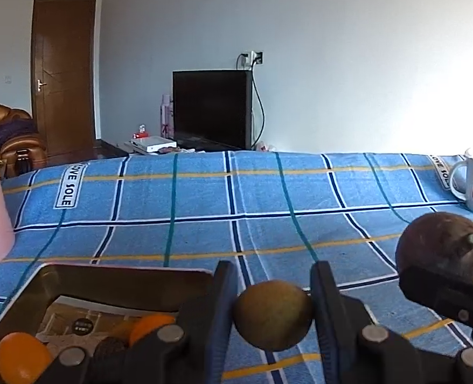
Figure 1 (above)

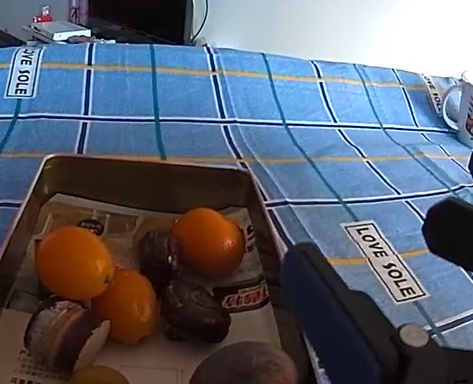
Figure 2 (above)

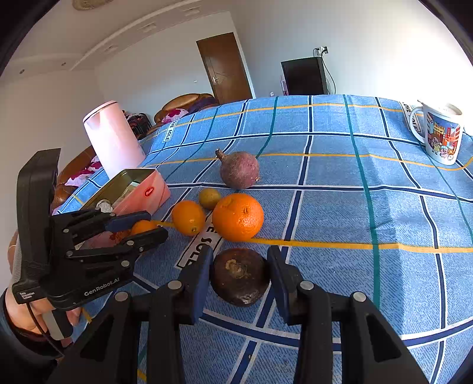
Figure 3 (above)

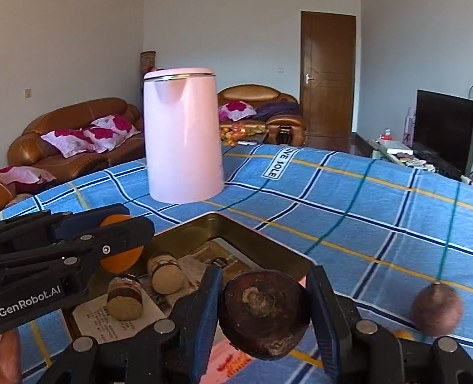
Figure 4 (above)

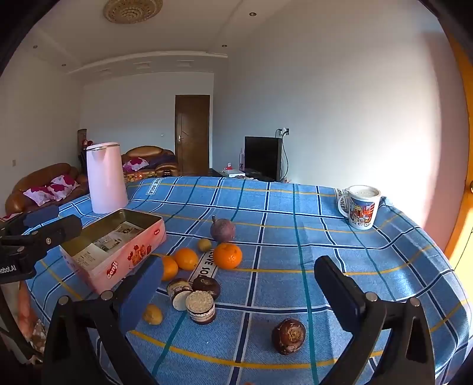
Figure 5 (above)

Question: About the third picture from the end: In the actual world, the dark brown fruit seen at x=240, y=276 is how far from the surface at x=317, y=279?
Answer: Approx. 6.1 centimetres.

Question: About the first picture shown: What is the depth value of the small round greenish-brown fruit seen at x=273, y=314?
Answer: Approx. 9.9 centimetres.

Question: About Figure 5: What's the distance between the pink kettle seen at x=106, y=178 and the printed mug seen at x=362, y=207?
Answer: Approx. 71.0 centimetres.

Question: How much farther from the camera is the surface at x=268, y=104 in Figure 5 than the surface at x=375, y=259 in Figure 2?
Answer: 164.2 centimetres.

